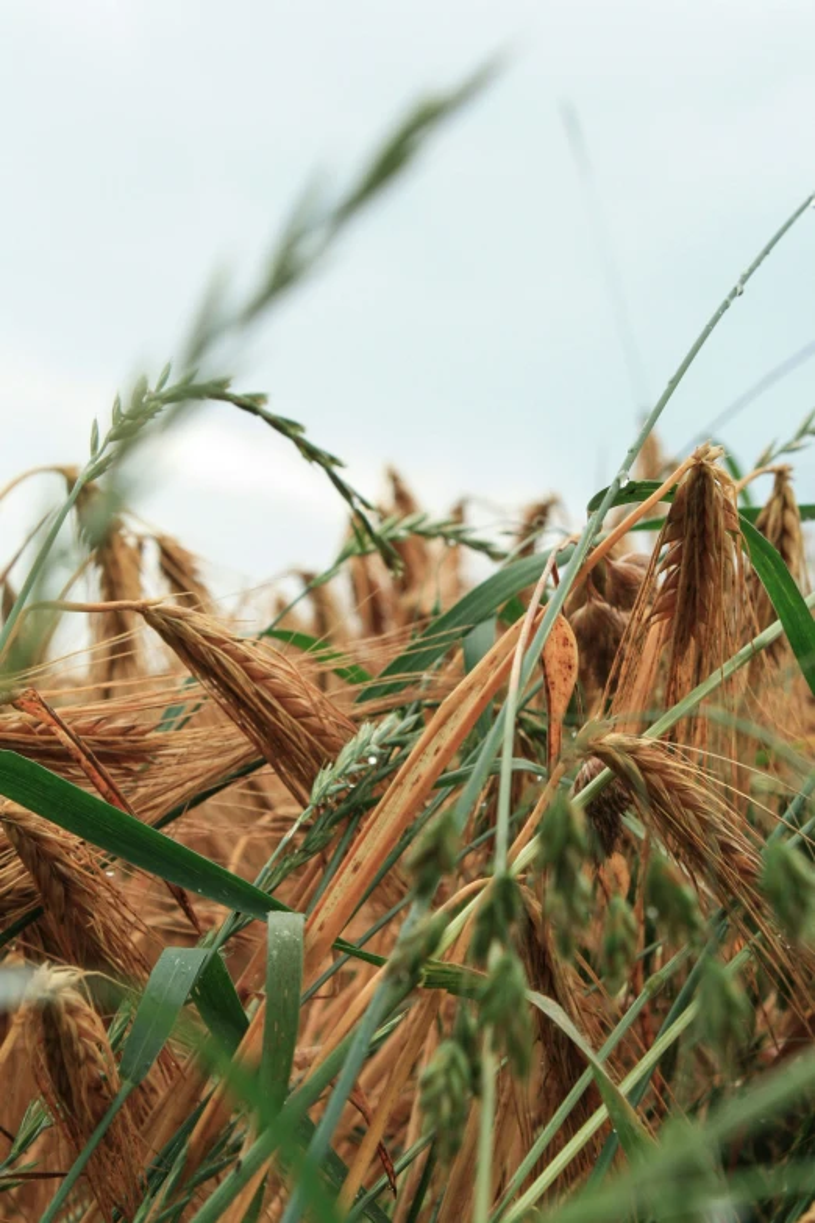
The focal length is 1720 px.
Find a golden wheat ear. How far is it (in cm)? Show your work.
Position in the image: (687, 602)
Edges: (672, 736), (718, 449)
Size in pixels = √((718 - 672)² + (736 - 449)²) = 291 px
True size ≈ 8.5 cm
Depth = focal length · true size / size in pixels = 1720 · 8.5 / 291 = 50.2 cm
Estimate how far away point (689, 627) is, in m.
0.509
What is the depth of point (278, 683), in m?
0.540
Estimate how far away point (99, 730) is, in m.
0.561
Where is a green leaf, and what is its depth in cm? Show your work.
Position in the image: (458, 623)
Edges: (358, 703), (569, 549)
Size in pixels = √((569 - 358)² + (703 - 549)²) = 261 px
True size ≈ 9.5 cm
Depth = focal length · true size / size in pixels = 1720 · 9.5 / 261 = 62.6 cm
